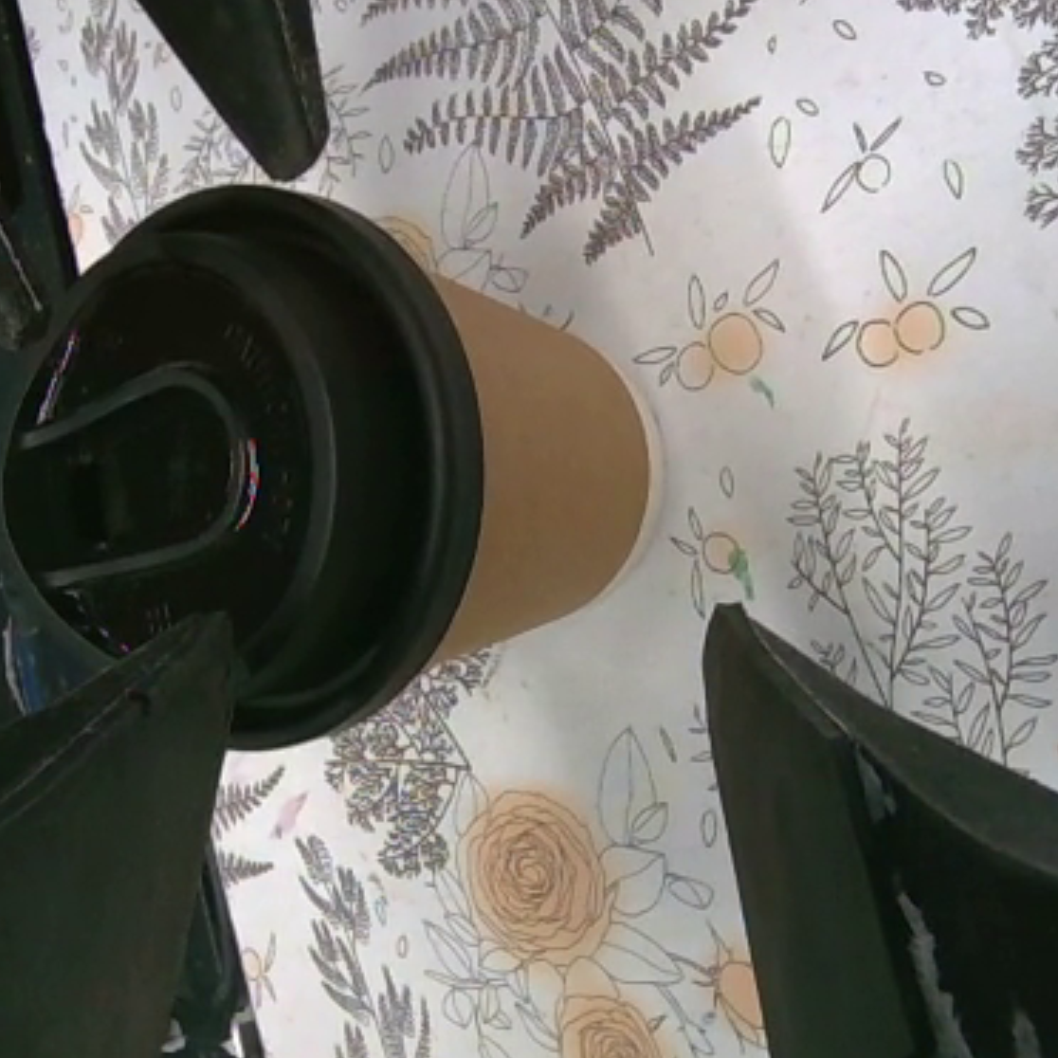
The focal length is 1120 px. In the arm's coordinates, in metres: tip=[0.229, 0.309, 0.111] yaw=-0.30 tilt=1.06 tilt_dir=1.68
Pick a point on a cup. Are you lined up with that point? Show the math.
Cup: pixel (280, 428)
Going straight down, the gripper lands at: (750, 611)
Error right in the image ≈ -0.023 m
Error up in the image ≈ 0.028 m
Image right, in the arm's axes = (cos(yaw), sin(yaw)) = (cos(-0.30), sin(-0.30)) = (0.955, -0.296)
Image up, in the arm's axes = (-sin(yaw), cos(yaw)) = (0.296, 0.955)
Move = error right * image right + error up * image up = -0.023 * (0.955, -0.296) + 0.028 * (0.296, 0.955) = (-0.014, 0.034) m
Goal = tip + move = (0.229, 0.309) + (-0.014, 0.034) = (0.215, 0.343) m
Length of the move = sqrt((-0.014)^2 + 0.034^2) = 0.037 m
Lined up (within 0.02 m)? 0.037 >= 0.02, so no
